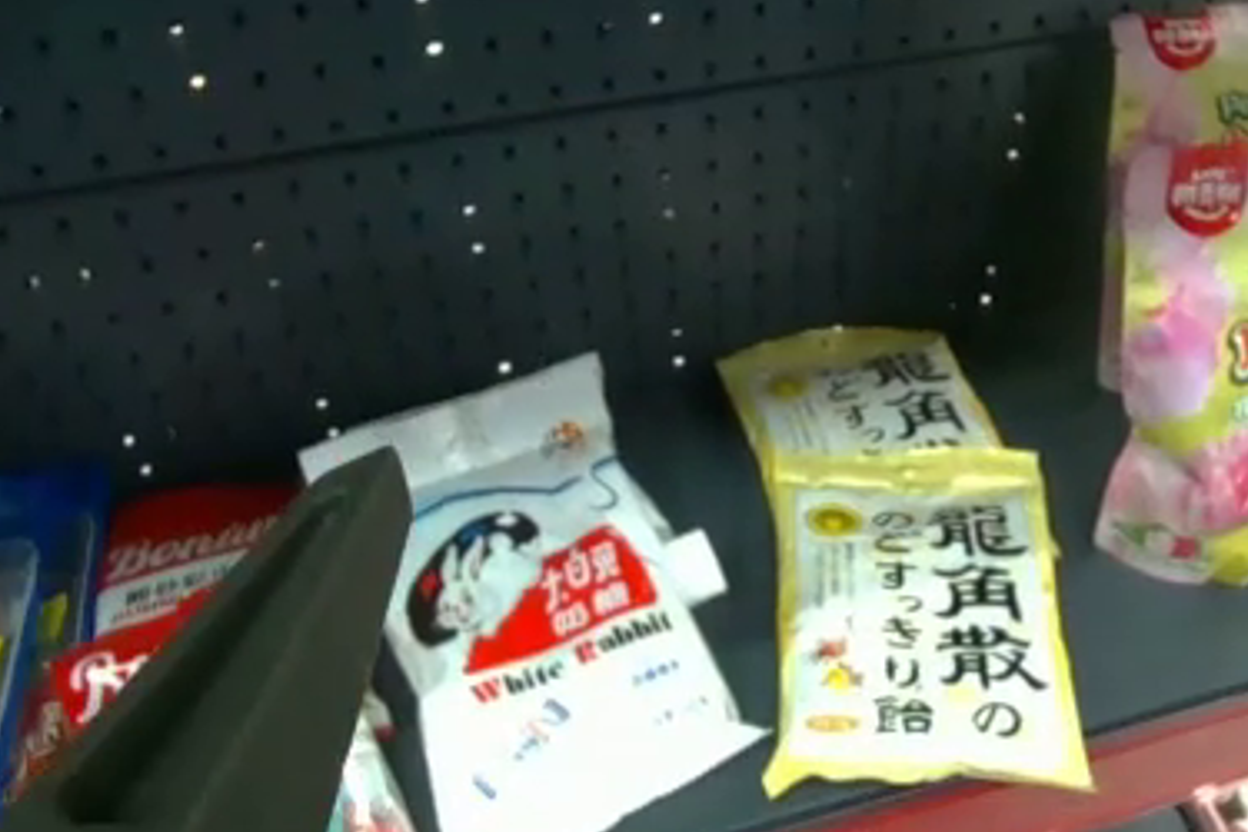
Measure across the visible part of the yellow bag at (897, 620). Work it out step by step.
True size ≈ 12.4 cm
Edges: (780, 623), (1059, 617)
Apparent size = sqrt((1059 - 780)^2 + (623 - 617)^2) = 279 px
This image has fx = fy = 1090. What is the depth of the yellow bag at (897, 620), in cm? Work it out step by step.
Distance = focal length * true size / apparent size = 1090 * 12.4 / 279 = 48.4 cm
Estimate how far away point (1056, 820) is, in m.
0.465
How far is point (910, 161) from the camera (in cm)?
57.9
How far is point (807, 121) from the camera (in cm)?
54.6
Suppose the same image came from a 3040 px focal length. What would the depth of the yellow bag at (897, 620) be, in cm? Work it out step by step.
Distance = focal length * true size / apparent size = 3040 * 12.4 / 279 = 135.1 cm
